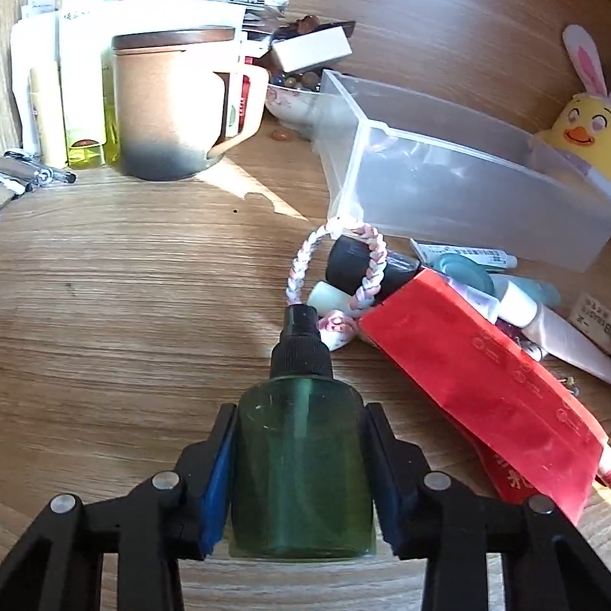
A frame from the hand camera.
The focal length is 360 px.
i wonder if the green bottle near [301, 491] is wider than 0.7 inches yes
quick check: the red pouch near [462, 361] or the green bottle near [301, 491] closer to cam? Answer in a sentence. The green bottle is closer.
